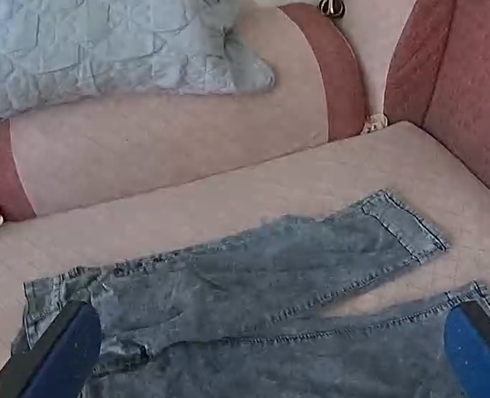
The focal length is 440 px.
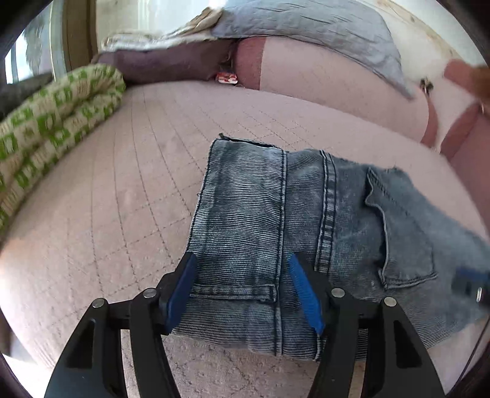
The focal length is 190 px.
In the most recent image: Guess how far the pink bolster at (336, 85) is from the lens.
41.7 cm.
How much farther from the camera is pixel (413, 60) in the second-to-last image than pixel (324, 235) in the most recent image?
72.3 cm.
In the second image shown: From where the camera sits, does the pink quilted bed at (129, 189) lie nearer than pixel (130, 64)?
Yes.
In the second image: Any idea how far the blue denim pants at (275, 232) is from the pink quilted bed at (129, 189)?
16.0 cm.
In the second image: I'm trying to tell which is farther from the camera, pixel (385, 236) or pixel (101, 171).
Pixel (101, 171).
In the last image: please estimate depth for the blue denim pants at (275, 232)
12.2 cm.
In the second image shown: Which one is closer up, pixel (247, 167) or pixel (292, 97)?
Pixel (247, 167).
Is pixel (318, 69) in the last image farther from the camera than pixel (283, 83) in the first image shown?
No.
